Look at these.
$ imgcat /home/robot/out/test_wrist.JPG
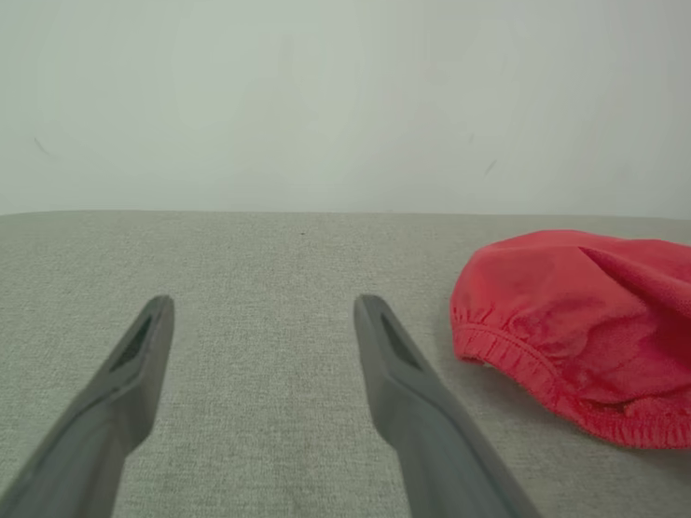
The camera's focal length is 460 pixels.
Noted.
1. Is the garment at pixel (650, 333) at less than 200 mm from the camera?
no
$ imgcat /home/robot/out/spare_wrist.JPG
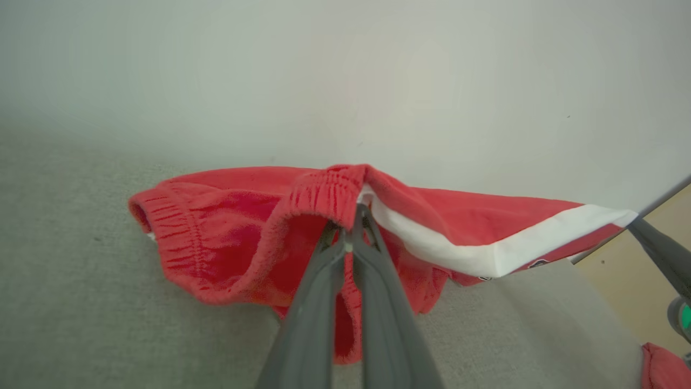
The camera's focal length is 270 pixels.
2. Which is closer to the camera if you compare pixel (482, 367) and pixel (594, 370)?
Pixel (482, 367) is closer.
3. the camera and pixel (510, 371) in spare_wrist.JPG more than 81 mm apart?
yes
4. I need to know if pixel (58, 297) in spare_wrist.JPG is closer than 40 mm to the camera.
no
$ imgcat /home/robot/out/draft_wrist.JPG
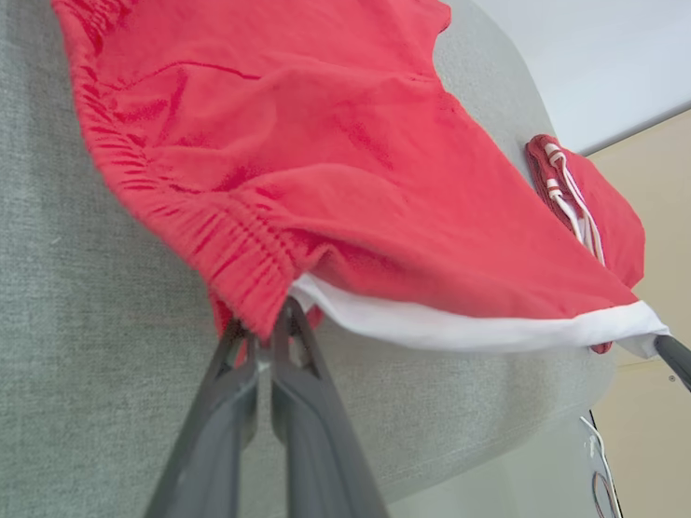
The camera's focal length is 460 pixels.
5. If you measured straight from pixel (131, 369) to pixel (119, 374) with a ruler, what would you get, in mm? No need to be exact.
4 mm or so.
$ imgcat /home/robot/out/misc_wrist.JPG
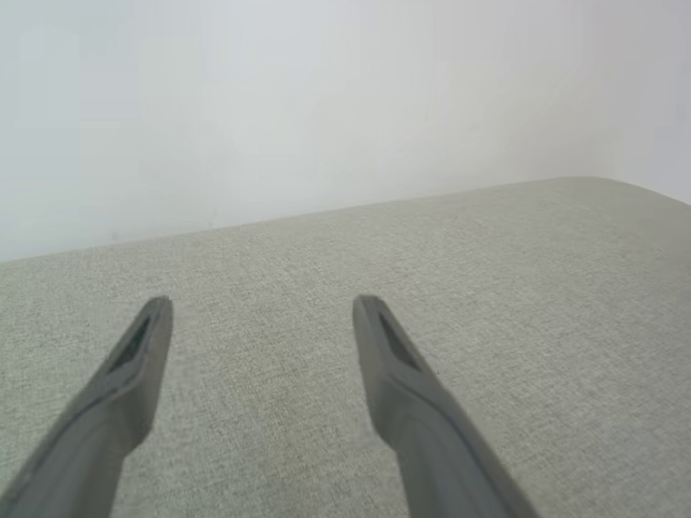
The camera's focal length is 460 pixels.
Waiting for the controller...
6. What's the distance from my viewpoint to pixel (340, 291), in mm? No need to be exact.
Maybe 278 mm.
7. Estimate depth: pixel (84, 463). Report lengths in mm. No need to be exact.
Somewhere near 61 mm.
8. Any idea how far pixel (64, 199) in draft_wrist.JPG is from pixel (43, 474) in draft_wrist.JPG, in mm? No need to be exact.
Roughly 80 mm.
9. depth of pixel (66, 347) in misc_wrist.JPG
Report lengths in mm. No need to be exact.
189 mm or so.
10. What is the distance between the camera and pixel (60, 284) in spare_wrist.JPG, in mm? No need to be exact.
About 104 mm.
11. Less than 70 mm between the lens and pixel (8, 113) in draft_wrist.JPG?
no
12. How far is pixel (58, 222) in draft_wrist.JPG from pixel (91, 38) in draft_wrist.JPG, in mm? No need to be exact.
Approximately 66 mm.
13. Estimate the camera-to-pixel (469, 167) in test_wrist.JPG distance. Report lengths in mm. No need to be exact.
Looks like 589 mm.
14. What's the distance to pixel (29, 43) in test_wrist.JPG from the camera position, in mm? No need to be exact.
445 mm.
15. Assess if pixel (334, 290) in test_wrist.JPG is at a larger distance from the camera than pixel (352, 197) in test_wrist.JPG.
no
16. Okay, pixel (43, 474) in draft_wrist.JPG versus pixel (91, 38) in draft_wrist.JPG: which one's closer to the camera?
The closer one is pixel (43, 474) in draft_wrist.JPG.
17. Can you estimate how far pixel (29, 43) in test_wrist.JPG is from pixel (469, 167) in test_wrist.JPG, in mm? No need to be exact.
Best guess: 526 mm.
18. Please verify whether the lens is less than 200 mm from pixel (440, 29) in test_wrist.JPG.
no
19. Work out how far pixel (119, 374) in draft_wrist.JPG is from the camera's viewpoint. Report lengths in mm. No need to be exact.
Around 128 mm.
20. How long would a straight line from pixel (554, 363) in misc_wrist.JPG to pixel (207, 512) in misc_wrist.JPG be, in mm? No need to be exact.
Looks like 186 mm.
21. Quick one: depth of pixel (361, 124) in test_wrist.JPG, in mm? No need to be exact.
Depth: 543 mm.
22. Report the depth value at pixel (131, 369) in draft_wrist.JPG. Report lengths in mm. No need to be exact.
Somewhere near 132 mm.
